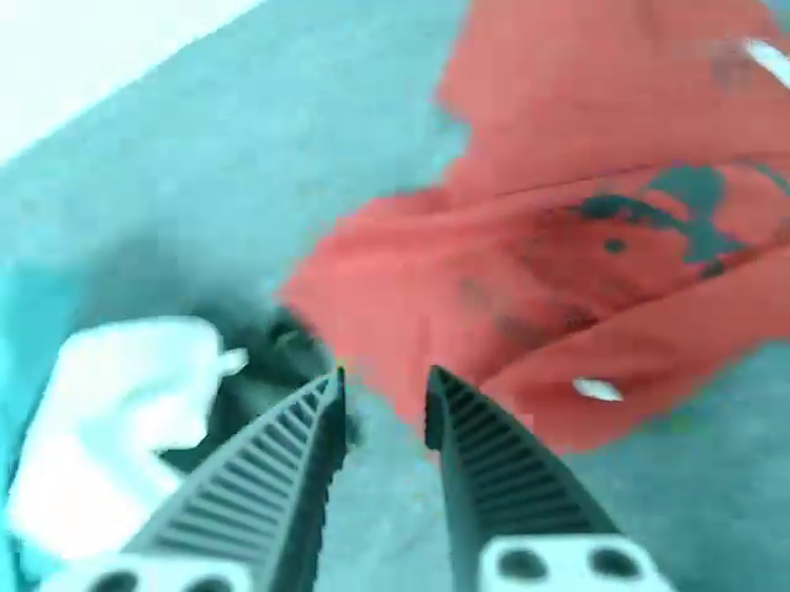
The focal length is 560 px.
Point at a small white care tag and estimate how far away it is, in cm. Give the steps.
Location: (599, 390)
Endpoints: (572, 384), (621, 394)
Size in the image = sqrt((621 - 572)^2 + (394 - 384)^2) = 50 px
Actual size: about 2.3 cm
Depth = focal length * actual size / size in the image = 560 * 2.3 / 50 = 25.8 cm
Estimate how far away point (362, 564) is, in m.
0.280
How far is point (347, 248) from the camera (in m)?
0.309
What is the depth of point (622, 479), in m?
0.280
